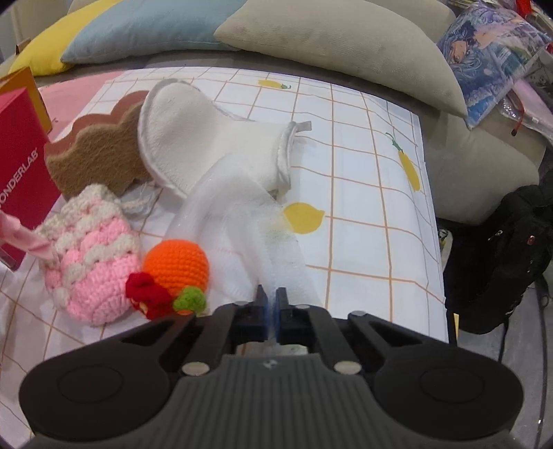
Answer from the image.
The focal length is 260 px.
The red flower at <149, 296> and the pouch at <93, 262> are 50 millimetres apart.
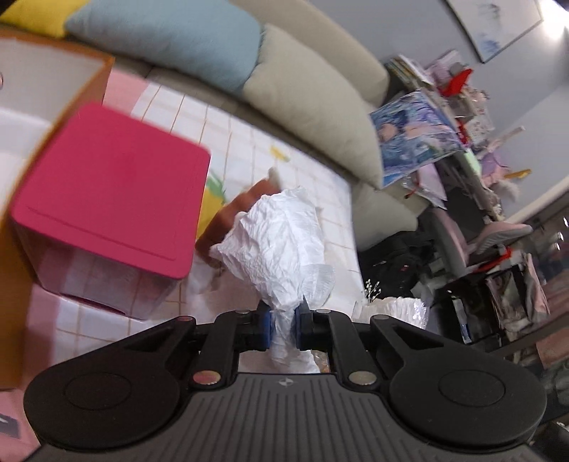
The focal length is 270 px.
The white crumpled bag at <277, 242> and the spot at <105, 60> are 252 millimetres apart.
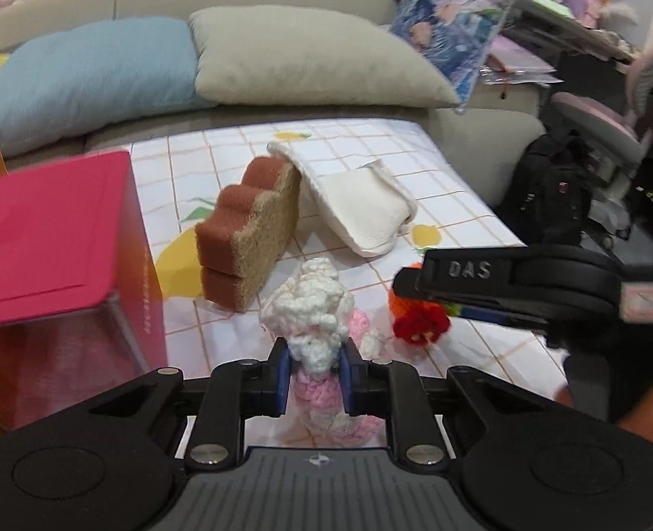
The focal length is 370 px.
The brown sponge at <250, 237> and the pink box at <31, 245> are 124 millimetres apart.
